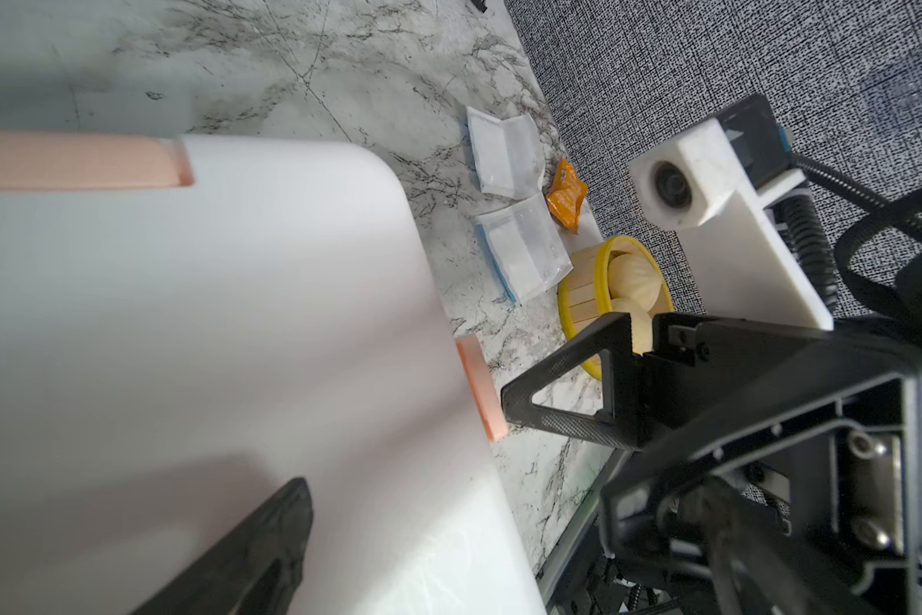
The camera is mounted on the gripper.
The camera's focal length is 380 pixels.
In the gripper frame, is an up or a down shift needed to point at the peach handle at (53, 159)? up
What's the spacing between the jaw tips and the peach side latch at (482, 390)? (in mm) 70 mm
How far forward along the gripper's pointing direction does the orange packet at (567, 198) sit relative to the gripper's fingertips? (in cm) 42.2 cm
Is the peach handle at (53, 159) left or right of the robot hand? left
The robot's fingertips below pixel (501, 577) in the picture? nope
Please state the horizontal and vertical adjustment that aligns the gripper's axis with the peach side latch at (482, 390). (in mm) left 6 mm, then down 27 mm
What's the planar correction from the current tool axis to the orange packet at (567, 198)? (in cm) right 9.3 cm, then down 5.1 cm
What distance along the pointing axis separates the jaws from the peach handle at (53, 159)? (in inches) 1.1 in
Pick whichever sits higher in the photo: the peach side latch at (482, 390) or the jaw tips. the peach side latch at (482, 390)
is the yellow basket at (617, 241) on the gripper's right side yep
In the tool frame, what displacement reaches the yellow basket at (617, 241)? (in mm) right 147 mm, then down 84 mm, then forward 368 mm
